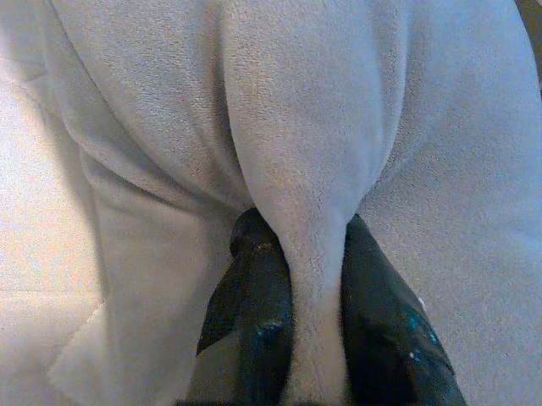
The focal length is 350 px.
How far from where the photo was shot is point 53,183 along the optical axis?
0.12m

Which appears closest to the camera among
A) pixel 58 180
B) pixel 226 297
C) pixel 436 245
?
pixel 226 297

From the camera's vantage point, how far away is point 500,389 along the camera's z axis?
0.09 metres

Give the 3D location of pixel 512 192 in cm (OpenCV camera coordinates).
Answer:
(7.4, -0.4, 10.6)

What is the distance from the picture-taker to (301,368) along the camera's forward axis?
0.06 meters

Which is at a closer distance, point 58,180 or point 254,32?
point 254,32

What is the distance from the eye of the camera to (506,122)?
4.14 inches

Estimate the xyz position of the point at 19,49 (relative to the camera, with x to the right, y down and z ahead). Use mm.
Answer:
(-106, -66, 145)

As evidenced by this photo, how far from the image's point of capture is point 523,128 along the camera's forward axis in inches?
4.21

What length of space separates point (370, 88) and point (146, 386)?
0.329 ft

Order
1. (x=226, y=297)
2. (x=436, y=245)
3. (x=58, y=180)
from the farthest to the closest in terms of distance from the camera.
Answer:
1. (x=58, y=180)
2. (x=436, y=245)
3. (x=226, y=297)

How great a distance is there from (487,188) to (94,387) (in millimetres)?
131

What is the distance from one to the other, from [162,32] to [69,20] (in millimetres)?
25

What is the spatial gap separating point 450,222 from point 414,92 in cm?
3.9

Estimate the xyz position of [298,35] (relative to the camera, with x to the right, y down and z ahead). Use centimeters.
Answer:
(0.5, -3.3, 6.6)

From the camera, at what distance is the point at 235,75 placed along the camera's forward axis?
6.8cm

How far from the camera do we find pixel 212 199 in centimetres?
9.6

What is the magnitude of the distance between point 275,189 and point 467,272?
6.7 centimetres

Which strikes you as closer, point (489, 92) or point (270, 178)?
point (270, 178)

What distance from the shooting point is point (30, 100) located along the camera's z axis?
13.7 centimetres

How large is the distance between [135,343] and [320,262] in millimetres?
71

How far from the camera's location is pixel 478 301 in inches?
3.73

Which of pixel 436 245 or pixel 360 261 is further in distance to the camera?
pixel 436 245
